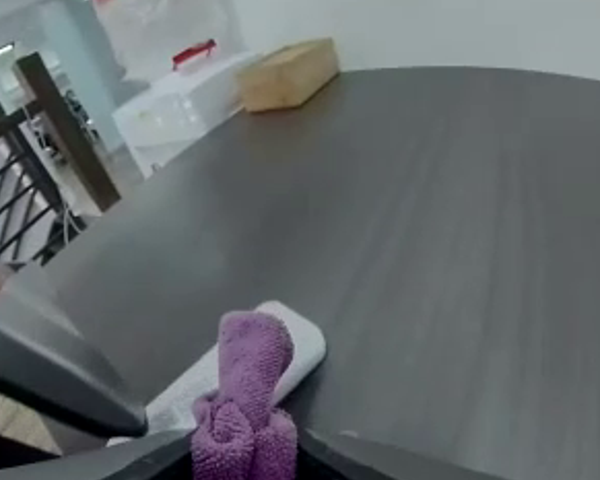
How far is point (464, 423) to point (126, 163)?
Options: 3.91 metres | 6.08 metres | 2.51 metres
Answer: 3.91 metres
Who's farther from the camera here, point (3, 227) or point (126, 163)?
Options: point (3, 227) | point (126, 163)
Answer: point (126, 163)
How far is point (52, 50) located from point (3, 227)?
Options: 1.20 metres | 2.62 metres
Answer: 2.62 metres
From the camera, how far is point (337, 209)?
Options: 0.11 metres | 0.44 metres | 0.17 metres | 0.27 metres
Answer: 0.27 metres
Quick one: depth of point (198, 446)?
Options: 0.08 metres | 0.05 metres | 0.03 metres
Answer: 0.08 metres
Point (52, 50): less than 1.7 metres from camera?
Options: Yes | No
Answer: No
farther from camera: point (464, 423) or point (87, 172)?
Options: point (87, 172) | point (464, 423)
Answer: point (87, 172)
